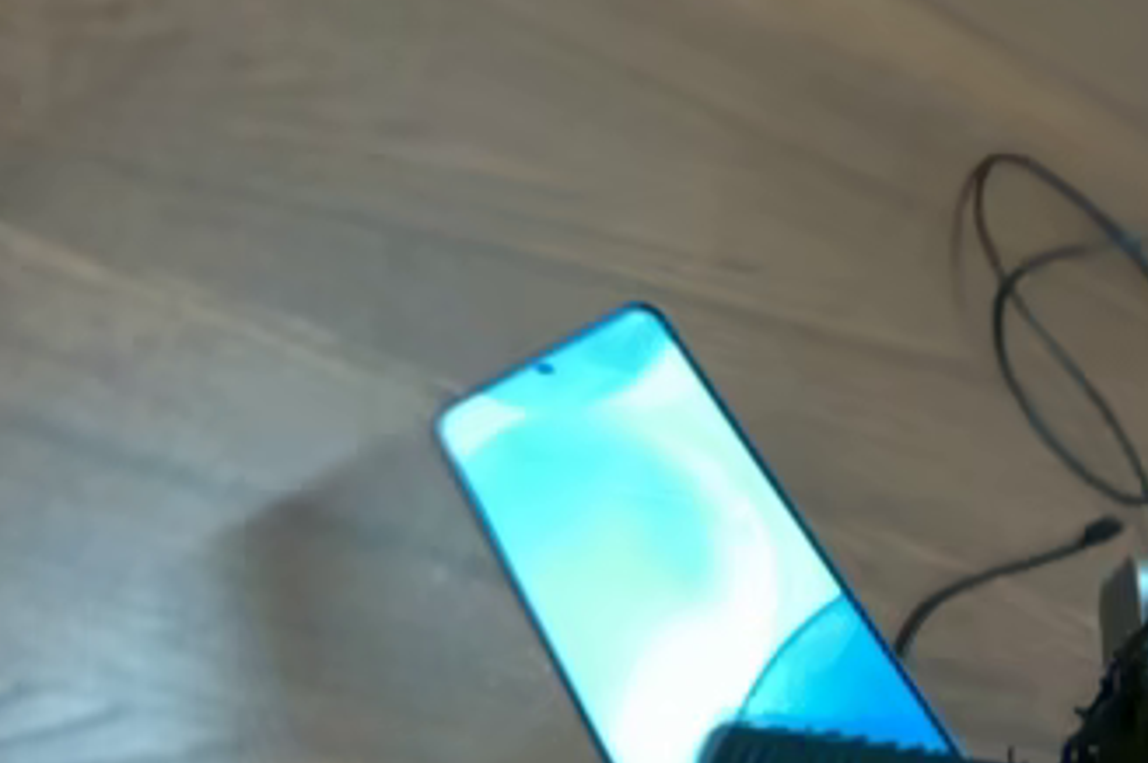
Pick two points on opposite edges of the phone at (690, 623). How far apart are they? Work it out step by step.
True size ≈ 7.3 cm
Edges: (572, 690), (820, 552)
Size in pixels = √((820 − 572)² + (690 − 552)²) = 284 px
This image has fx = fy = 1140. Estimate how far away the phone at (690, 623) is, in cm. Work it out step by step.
Distance = focal length × true size / size in pixels = 1140 × 7.3 / 284 = 29.3 cm
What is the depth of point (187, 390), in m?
0.446
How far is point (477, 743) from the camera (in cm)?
44.6
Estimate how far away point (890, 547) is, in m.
0.570
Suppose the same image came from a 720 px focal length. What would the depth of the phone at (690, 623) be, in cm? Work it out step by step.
Distance = focal length × true size / size in pixels = 720 × 7.3 / 284 = 18.5 cm
